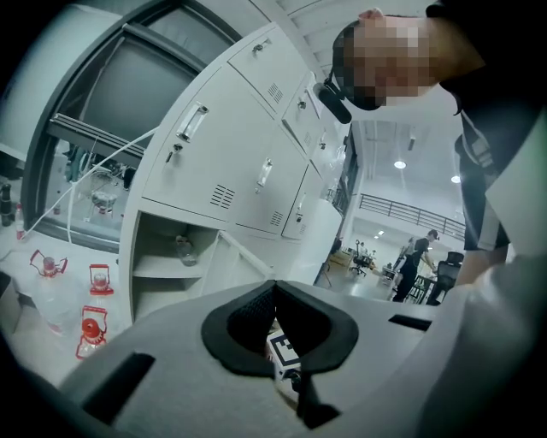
**Question:** 30 centimetres: is the bottle at (183, 249) farther than that from the camera?
**Answer:** Yes

**Question:** Estimate the distance between the camera and the spot at (243, 113). A rough figure will do. Spell it out.
**Answer:** Thirty-four centimetres

**Question:** What is the distance between the bottle at (183, 249) and the spot at (359, 212), measured point to point? A rough figure will do. Spell it out.
**Answer:** Six hundred eighty-three centimetres

**Question:** Does the camera see the spot at (165, 216) from a shorter distance than the spot at (234, 133)?
**Answer:** Yes

**Question:** Checking: how far is the spot at (378, 163) from my camera right now? A rough figure will do. Spell it out.
**Answer:** Four hundred ninety-five centimetres

**Question:** please estimate depth for the spot at (359, 212)
A rough figure will do. Spell it out.
**Answer:** Five hundred fifty-six centimetres

**Question:** What's the depth to the spot at (374, 222)? A rough figure will do. Spell it out.
**Answer:** Five hundred centimetres

